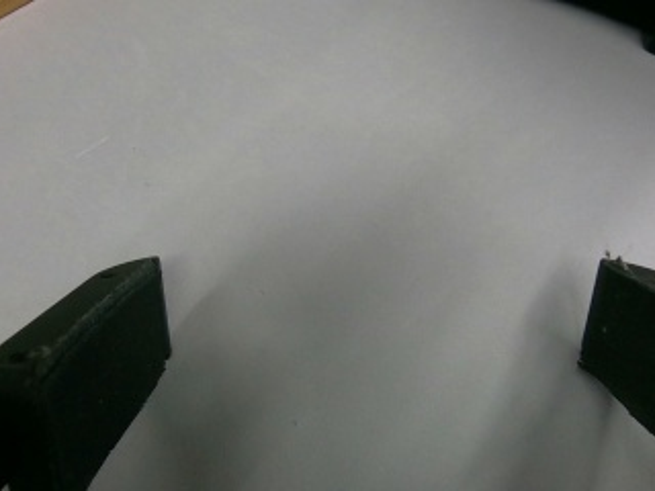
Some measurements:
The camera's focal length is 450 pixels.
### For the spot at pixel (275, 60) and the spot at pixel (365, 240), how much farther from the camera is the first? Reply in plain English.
Relative to the spot at pixel (365, 240), the spot at pixel (275, 60) is further back by 0.028 m.

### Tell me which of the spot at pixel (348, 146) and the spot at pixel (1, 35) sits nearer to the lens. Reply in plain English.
Of the two, the spot at pixel (348, 146) and the spot at pixel (1, 35), the one nearest the camera is the spot at pixel (348, 146).

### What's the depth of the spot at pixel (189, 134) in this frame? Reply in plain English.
The image puts the spot at pixel (189, 134) at a depth of 0.131 m.

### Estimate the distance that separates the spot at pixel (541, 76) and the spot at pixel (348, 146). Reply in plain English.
Going straight from the spot at pixel (541, 76) to the spot at pixel (348, 146) covers 0.067 m.

